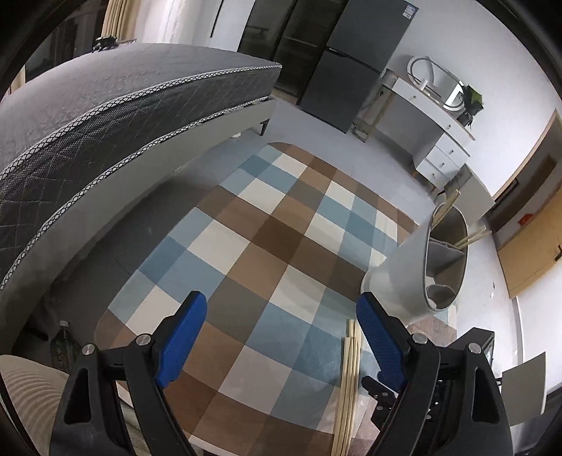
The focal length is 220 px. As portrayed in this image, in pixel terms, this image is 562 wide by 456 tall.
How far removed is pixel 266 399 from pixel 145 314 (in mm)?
165

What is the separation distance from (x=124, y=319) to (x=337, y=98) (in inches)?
73.68

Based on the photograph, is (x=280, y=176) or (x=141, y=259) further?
(x=141, y=259)

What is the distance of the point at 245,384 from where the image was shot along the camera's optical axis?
194 millimetres

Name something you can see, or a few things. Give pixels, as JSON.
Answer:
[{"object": "dark quilted mattress", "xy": [105, 115]}]

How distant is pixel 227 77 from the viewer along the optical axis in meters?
0.563

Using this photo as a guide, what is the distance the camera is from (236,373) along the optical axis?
0.653 ft

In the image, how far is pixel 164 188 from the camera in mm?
728

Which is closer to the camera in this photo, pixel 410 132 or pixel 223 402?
pixel 223 402

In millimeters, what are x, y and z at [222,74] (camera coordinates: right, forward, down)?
(-186, 531, -533)

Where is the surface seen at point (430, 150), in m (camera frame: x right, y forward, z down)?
(1.283, 1.419, -0.764)

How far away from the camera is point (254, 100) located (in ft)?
2.800

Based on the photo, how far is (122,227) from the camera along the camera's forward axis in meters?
0.584

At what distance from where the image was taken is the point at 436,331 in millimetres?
316

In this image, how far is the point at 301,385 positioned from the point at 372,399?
0.369 feet

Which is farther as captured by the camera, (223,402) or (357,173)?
(357,173)

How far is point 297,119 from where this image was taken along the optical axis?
1486 millimetres

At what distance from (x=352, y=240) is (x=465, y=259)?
202 mm
